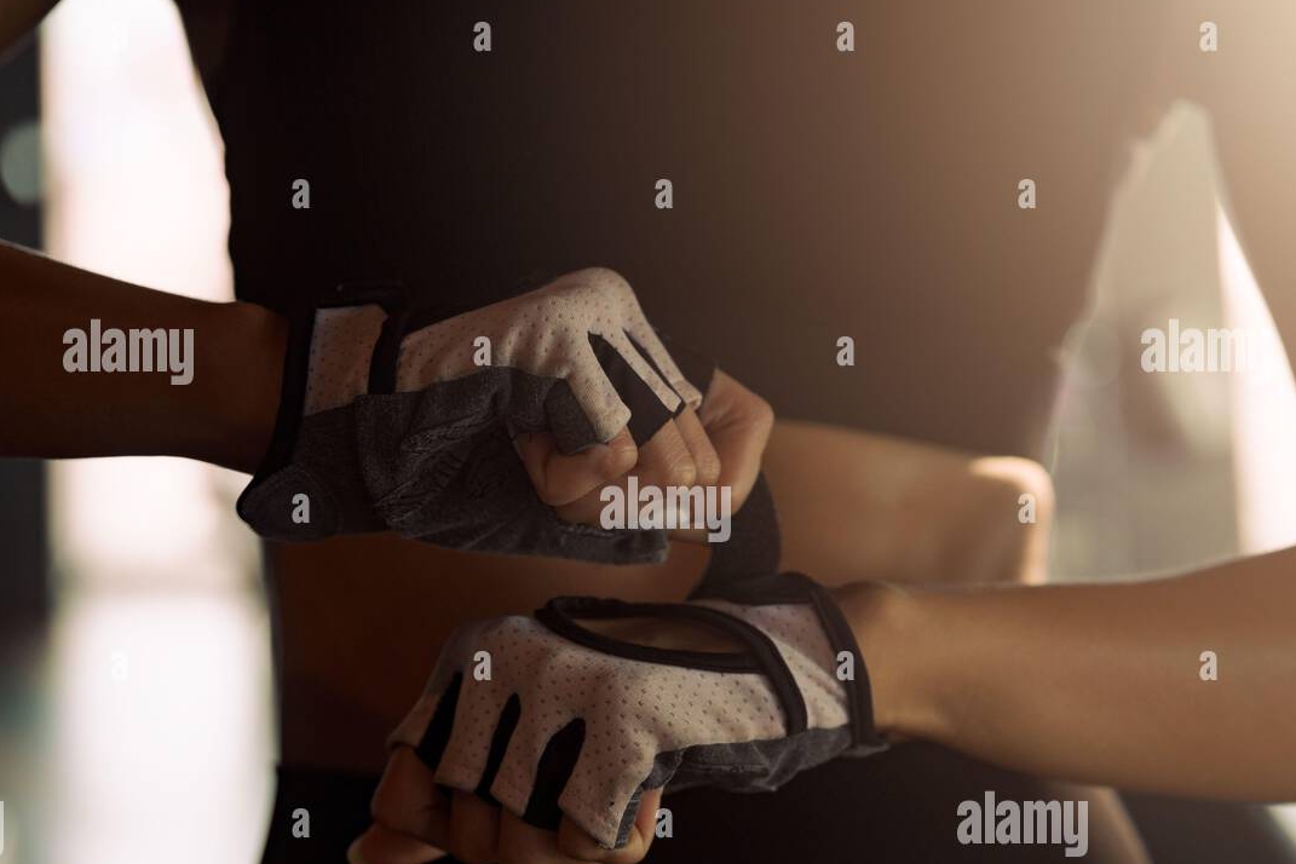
[request] length the white mesh glove at (644,706) please
[reply] roughly 14.6 cm
[request] What's the distance from my viewpoint to the white mesh glove at (644,706)?
[reply] roughly 52.4 cm
